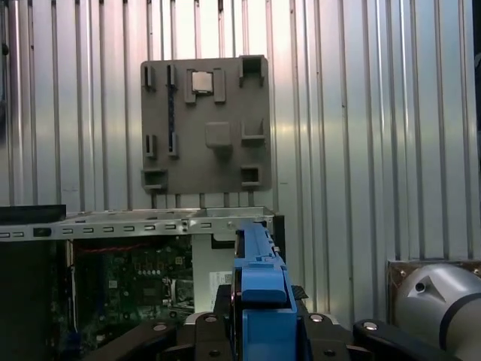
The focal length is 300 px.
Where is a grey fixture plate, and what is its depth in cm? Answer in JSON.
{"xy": [224, 158], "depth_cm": 48.0}
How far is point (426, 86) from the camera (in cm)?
48.8
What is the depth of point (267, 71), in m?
0.483
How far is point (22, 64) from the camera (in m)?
0.491
